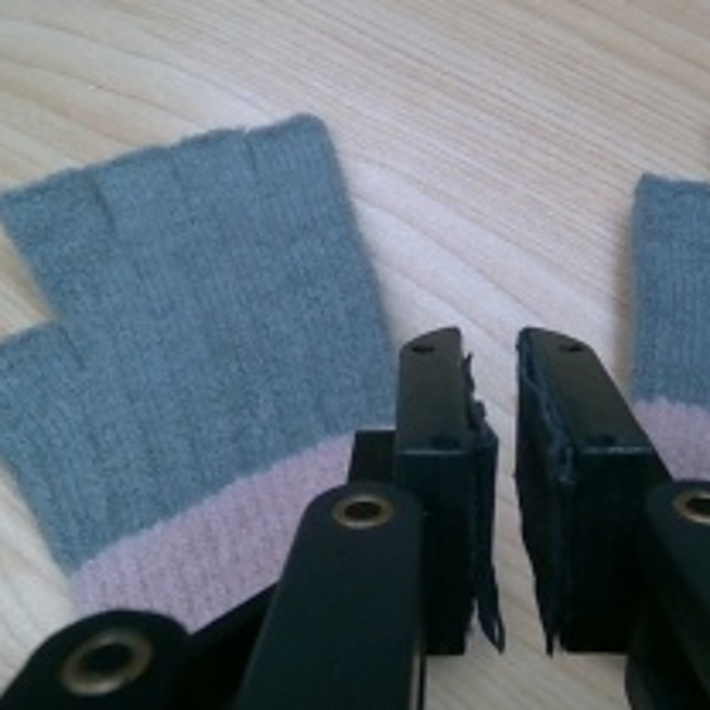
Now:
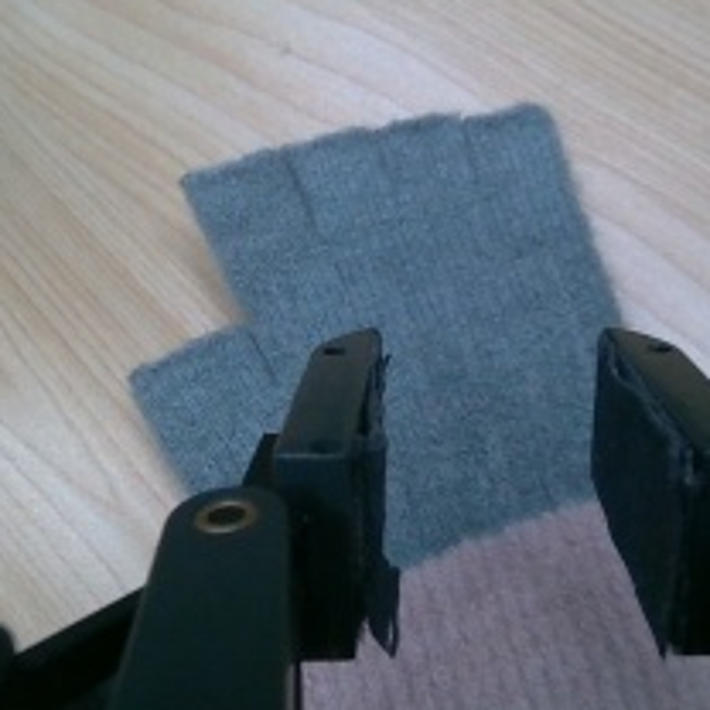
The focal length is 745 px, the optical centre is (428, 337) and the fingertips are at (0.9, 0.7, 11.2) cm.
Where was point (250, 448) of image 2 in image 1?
[59, 423]
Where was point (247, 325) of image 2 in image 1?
[58, 321]
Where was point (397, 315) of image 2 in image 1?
[186, 300]
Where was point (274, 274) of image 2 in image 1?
[79, 275]
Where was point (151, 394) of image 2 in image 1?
out of view
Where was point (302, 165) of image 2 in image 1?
[103, 180]
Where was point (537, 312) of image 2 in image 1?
[307, 286]
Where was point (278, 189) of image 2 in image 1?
[79, 202]
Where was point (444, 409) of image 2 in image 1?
[223, 373]
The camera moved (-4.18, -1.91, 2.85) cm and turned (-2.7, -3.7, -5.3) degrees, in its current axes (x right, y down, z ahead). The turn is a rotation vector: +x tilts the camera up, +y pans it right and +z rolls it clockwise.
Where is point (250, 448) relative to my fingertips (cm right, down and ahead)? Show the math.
In image 1: (59, 423)
Lens distortion: small
Corrected for the turn = (59, 423) rotated by (2.7, 3.7, 5.3) degrees = (114, 355)
Shift in x = 114 - 250 = -136 px
Pixels from centre = 114 - 428 = -314 px
Depth = (focal length * move right - pixels from centre * move ahead) / shift = (745 * (-4.18) - (-314) * 2.85) / (-136) = (-3114.1 - (-894.9)) / (-136) = -2219.2 / (-136) = 16.3 cm
Right of the camera = (x - centre x) * depth / focal length = (250 - 428) * 16.3 / 745 = -3.9 cm
Down from the camera = (y - centre y) * depth / focal length = (448 - 337) * 16.3 / 745 = 2.4 cm
Offset = (right, down, depth) - fingertips = (-3.9, 2.4, 16.3) - (0.9, 0.7, 11.2) = (-4.8, 1.7, 5.1) cm
Between the fingers? no
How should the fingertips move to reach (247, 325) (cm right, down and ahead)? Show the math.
In image 1: (58, 321)
Lens distortion: small
Corrected for the turn = (58, 321) rotated by (2.7, 3.7, 5.3) degrees = (120, 256)
Shift in x = 120 - 247 = -127 px
Pixels from centre = 120 - 428 = -308 px
Depth = (focal length * move right - pixels from centre * move ahead) / shift = (745 * (-4.18) - (-308) * 2.85) / (-127) = (-3114.1 - (-877.8)) / (-127) = -2236.3 / (-127) = 17.6 cm
Right of the camera = (x - centre x) * depth / focal length = (247 - 428) * 17.6 / 745 = -4.3 cm
Down from the camera = (y - centre y) * depth / focal length = (325 - 337) * 17.6 / 745 = -0.3 cm
Offset = (right, down, depth) - fingertips = (-4.3, -0.3, 17.6) - (0.9, 0.7, 11.2) = (-5.2, -1.0, 6.4) cm
Between the fingers? no
